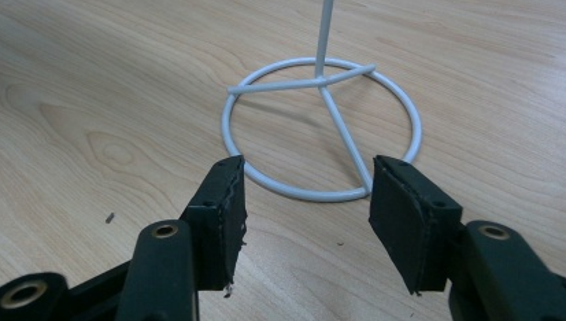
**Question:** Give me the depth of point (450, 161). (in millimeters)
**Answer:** The depth is 189 millimeters.

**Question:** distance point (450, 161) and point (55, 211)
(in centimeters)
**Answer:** Around 23.9 centimeters, point to point.

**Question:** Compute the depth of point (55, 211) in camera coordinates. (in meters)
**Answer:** 0.169 meters.

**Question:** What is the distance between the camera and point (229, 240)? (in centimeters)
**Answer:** The camera is 7.6 centimeters from point (229, 240).

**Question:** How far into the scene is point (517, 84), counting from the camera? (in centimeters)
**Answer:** About 23.6 centimeters.

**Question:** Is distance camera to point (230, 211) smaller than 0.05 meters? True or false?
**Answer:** false

